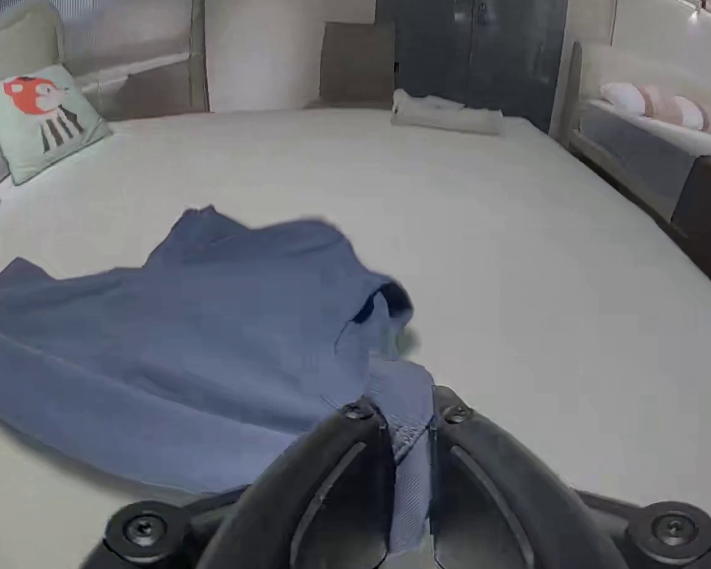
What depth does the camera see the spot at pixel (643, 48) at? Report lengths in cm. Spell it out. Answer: One hundred seventy-two centimetres.
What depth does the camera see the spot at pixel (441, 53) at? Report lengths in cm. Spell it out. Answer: Two hundred fifteen centimetres.
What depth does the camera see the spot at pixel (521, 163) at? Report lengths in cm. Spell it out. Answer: Sixty-four centimetres.
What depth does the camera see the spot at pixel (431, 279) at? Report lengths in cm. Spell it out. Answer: Thirty-five centimetres.
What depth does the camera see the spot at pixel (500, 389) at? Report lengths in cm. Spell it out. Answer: Twenty-four centimetres.
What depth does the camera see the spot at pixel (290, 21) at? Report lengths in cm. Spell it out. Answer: Two hundred eight centimetres.
